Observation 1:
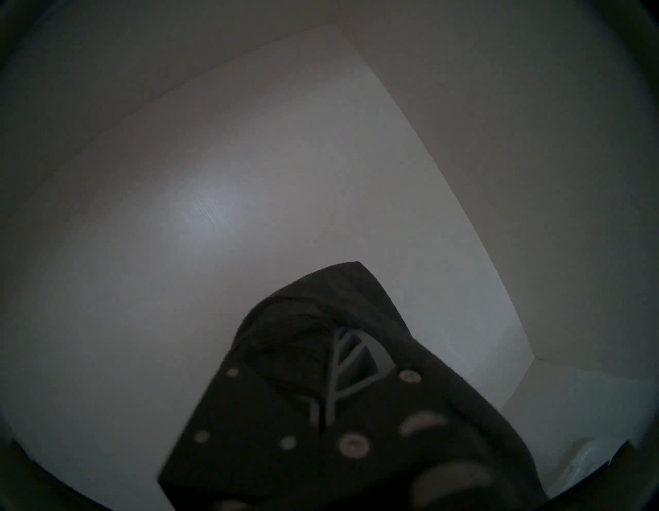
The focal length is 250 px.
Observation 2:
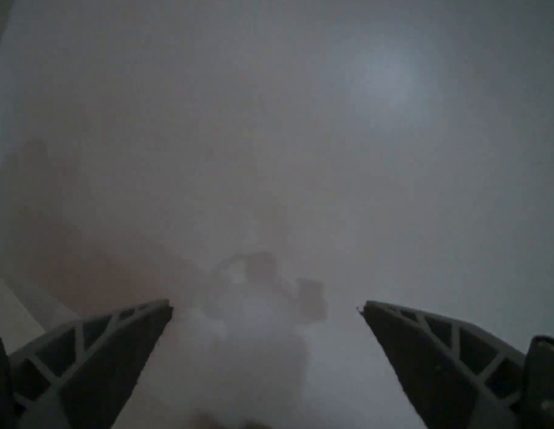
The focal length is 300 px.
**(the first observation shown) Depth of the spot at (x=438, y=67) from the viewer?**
Roughly 35.3 centimeters

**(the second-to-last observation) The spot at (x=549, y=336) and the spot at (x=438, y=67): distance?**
Roughly 62.5 centimeters

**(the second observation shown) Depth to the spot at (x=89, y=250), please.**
Roughly 41.7 centimeters

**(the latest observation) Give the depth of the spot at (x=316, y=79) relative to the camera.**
Roughly 30.1 centimeters

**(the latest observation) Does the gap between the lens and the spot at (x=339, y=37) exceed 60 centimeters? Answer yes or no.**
No

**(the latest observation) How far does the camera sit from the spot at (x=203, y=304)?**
Roughly 39.4 centimeters

